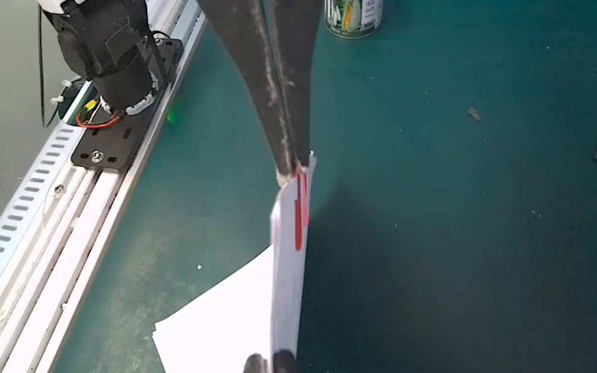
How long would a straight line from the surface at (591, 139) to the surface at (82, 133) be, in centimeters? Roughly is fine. 56 cm
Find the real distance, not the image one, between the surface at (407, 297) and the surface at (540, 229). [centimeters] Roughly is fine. 14 cm
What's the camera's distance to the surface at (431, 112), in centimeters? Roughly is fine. 46 cm
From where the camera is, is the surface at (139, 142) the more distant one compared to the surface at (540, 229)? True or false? true
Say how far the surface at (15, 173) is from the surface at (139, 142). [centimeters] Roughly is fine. 15 cm
